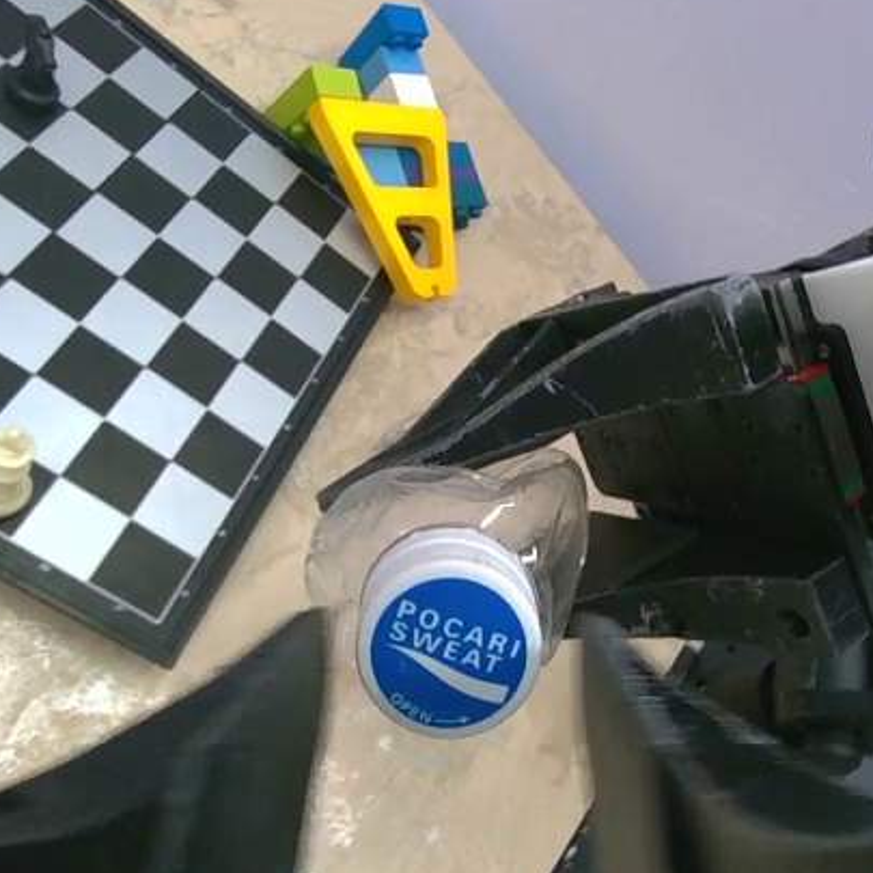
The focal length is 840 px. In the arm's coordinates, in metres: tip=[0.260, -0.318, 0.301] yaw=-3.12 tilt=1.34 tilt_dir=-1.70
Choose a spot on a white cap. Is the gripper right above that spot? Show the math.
White cap: at (451, 641)
Going straight down, the gripper lands at: (450, 630)
Gap right in the image: about -0.006 m
Gap up in the image: about -0.006 m
Image right, in the arm's axes = (cos(yaw), sin(yaw)) = (cos(-3.12), sin(-3.12)) = (-1.000, -0.022)
Image up, in the arm's axes = (-sin(yaw), cos(yaw)) = (0.022, -1.000)
Move = gap right * image right + gap up * image up = -0.006 * (-1.000, -0.022) + (-0.006) * (0.022, -1.000) = (0.006, 0.006) m
Target = tip + move = (0.260, -0.318) + (0.006, 0.006) = (0.266, -0.312) m
Length of the move = sqrt(0.006^2 + 0.006^2) = 0.008 m
Lined up (within 0.02 m)? 0.008 < 0.02, so yes
